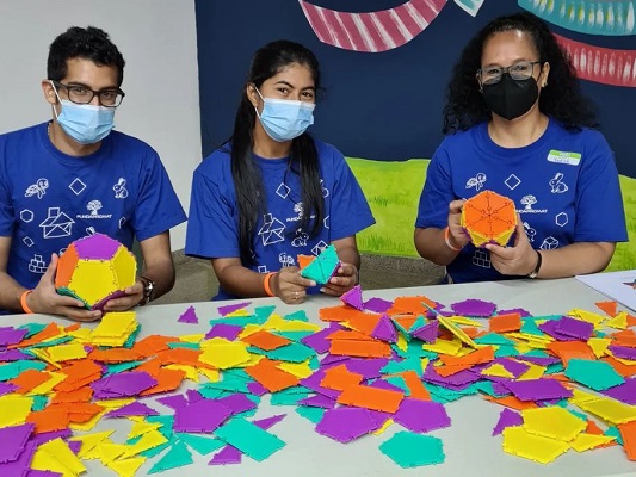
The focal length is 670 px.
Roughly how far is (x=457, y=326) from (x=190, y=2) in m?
3.29

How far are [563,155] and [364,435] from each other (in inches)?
48.6

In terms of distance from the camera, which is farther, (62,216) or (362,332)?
(62,216)

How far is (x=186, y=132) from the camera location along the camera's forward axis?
4.20 meters

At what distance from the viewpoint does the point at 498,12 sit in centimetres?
318

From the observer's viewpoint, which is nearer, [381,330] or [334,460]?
[334,460]

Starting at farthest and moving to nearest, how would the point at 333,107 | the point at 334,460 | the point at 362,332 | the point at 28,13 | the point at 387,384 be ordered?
the point at 333,107
the point at 28,13
the point at 362,332
the point at 387,384
the point at 334,460

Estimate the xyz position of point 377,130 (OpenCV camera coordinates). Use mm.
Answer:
(327, -592, 3657)

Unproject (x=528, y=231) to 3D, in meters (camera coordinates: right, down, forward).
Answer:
(0.63, -0.02, 1.99)

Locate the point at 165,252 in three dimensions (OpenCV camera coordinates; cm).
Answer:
(-47, 4, 206)

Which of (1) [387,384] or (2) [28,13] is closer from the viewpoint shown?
(1) [387,384]

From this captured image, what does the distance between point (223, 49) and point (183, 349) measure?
121 inches

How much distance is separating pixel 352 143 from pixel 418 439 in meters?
2.83

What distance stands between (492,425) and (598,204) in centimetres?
107

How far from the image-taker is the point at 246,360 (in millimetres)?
1325

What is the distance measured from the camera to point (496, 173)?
2.01 m

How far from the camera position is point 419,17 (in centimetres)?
341

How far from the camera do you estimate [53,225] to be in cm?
193

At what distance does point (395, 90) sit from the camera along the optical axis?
3551 mm

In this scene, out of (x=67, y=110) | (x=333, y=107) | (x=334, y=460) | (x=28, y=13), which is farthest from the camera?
(x=333, y=107)

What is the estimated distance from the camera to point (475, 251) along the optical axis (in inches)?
80.5

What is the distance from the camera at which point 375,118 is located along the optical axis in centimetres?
365

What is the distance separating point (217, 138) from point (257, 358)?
3108 millimetres
